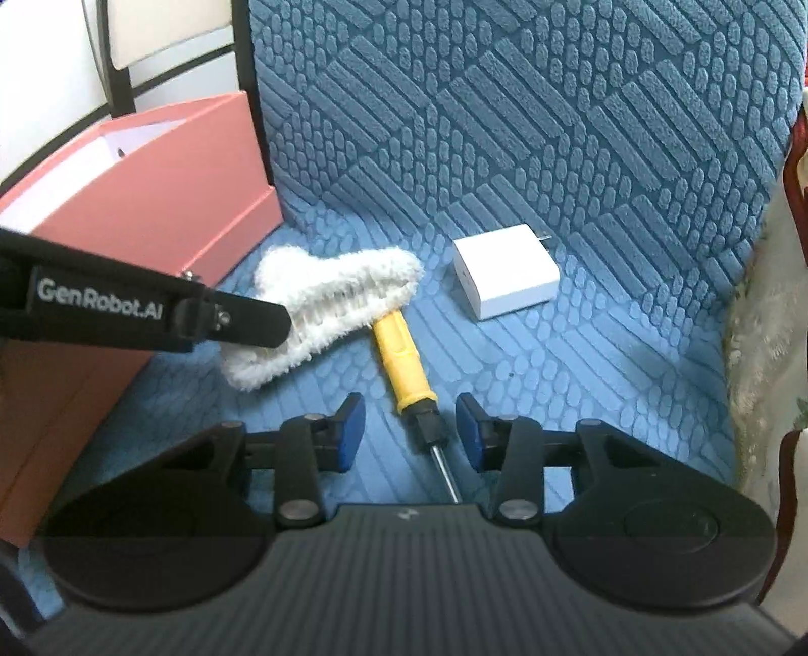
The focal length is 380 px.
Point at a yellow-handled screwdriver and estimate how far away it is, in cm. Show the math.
Position in the image: (416, 399)
Opposite edges: (403, 417), (437, 403)
Size in pixels = sqrt((437 - 403)**2 + (417 - 403)**2) = 37 px
Actual size ~ 1.7 cm
Depth = focal length * actual size / size in pixels = 380 * 1.7 / 37 = 17.5 cm
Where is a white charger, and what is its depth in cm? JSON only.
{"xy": [506, 269], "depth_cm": 21.3}
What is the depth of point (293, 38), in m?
0.19
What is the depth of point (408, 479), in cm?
16.3
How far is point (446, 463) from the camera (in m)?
0.16
